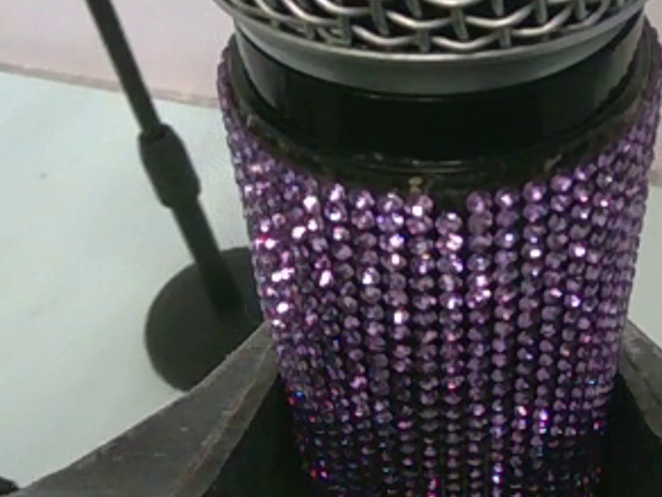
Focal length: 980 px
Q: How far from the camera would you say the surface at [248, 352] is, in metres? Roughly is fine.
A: 0.12
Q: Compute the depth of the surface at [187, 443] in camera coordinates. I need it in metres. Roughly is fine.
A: 0.10
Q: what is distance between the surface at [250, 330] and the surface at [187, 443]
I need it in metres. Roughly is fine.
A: 0.50
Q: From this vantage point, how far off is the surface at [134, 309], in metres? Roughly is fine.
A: 0.65
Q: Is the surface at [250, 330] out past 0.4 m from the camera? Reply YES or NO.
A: YES.
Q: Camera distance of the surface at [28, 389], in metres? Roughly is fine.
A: 0.62
